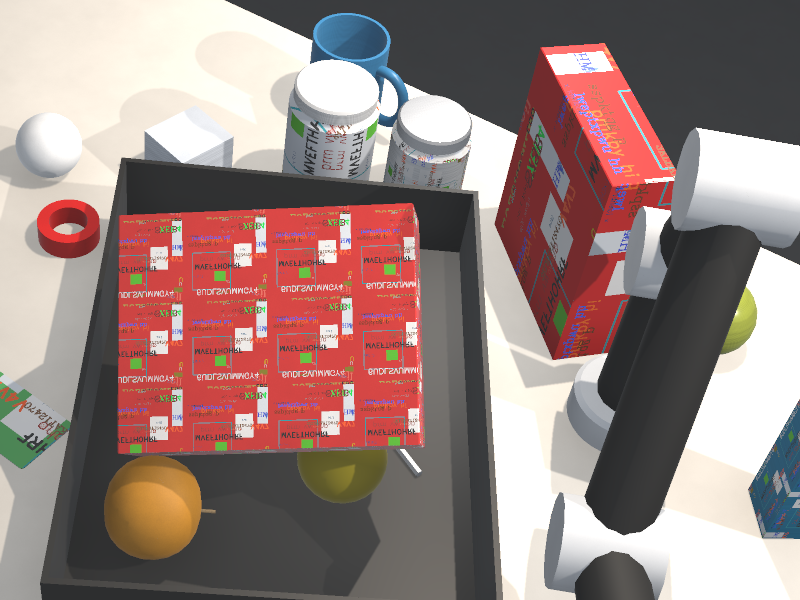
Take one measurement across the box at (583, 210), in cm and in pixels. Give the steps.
Real size ≈ 23.7 cm
Edge pixels: (547, 347), (620, 71)
Size in pixels = √((620 - 547)² + (347 - 71)²) = 285 px
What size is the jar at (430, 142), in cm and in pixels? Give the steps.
Real size ≈ 8.0 cm
Edge pixels: (423, 185), (438, 96)
Size in pixels = √((438 - 423)² + (185 - 96)²) = 90 px
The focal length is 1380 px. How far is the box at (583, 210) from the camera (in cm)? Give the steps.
Distance = focal length × real size / size in pixels = 1380 × 23.7 / 285 = 114.8 cm
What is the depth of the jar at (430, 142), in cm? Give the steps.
Distance = focal length × real size / size in pixels = 1380 × 8.0 / 90 = 122.7 cm
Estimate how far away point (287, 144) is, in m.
1.20
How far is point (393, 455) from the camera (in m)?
1.07
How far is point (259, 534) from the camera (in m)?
1.01
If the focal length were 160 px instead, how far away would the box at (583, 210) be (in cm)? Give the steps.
Distance = focal length × real size / size in pixels = 160 × 23.7 / 285 = 13.3 cm
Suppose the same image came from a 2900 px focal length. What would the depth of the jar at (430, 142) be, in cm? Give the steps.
Distance = focal length × real size / size in pixels = 2900 × 8.0 / 90 = 257.8 cm
